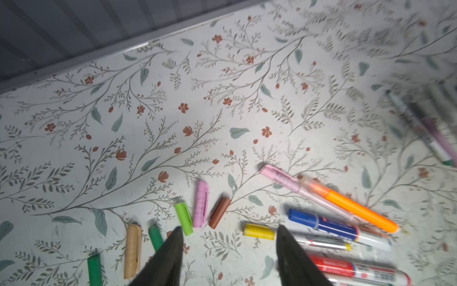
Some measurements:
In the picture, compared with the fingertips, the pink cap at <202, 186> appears higher.
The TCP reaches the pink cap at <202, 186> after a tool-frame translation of 3.5 centimeters left, 6.4 centimeters down and 11.6 centimeters forward.
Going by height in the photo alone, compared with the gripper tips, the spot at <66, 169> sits higher.
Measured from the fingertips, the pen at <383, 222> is 24.3 centimeters away.
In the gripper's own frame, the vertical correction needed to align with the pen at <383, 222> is 9.6 centimeters down.
